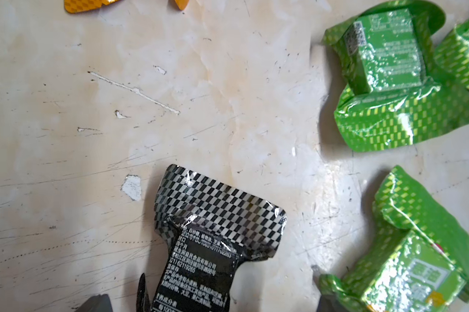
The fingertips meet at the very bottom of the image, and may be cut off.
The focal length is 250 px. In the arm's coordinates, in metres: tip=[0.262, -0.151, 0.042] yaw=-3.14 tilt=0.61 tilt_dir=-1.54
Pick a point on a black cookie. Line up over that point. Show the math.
Black cookie: at (196, 276)
Spot straight below the gripper: (209, 294)
Gap right in the image: about -0.006 m
Gap up in the image: about 0.008 m
Image right, in the arm's axes = (cos(yaw), sin(yaw)) = (cos(-3.14), sin(-3.14)) = (-1.000, -0.002)
Image up, in the arm's axes = (-sin(yaw), cos(yaw)) = (0.002, -1.000)
Move = gap right * image right + gap up * image up = -0.006 * (-1.000, -0.002) + 0.008 * (0.002, -1.000) = (0.006, -0.008) m
Goal = tip + move = (0.262, -0.151) + (0.006, -0.008) = (0.268, -0.159) m
Distance to move = sqrt(0.006^2 + (-0.008)^2) = 0.010 m
Lined up before the move (within 0.02 m)? 0.010 < 0.02, so yes
